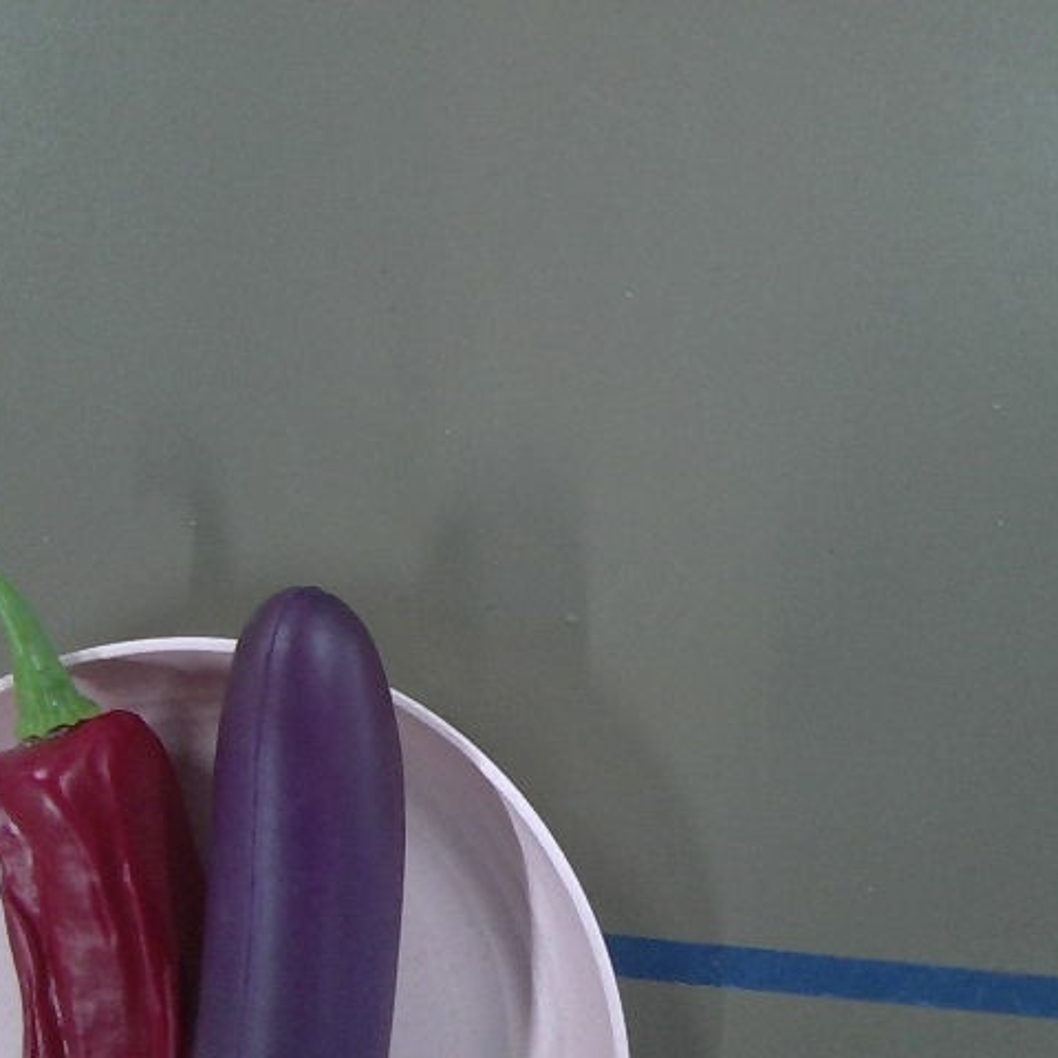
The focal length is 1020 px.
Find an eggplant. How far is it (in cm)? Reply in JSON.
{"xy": [300, 946], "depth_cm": 19.5}
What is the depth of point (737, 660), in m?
0.260
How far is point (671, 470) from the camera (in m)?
0.264
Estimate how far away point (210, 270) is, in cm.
27.1
